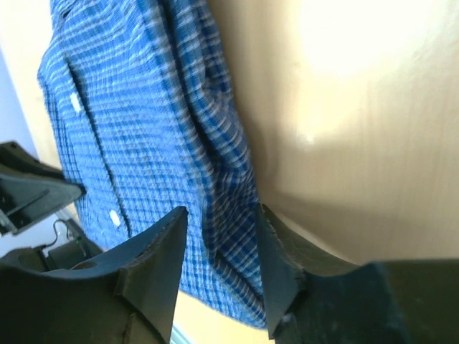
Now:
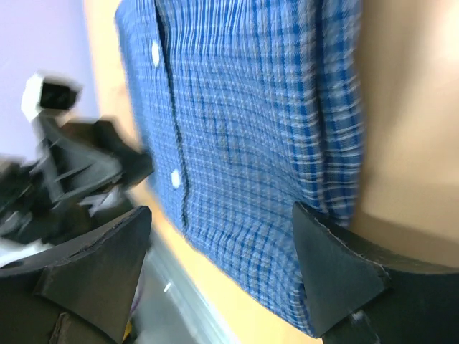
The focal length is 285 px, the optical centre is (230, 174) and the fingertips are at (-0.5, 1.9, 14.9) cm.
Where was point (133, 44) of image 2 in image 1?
[56, 95]
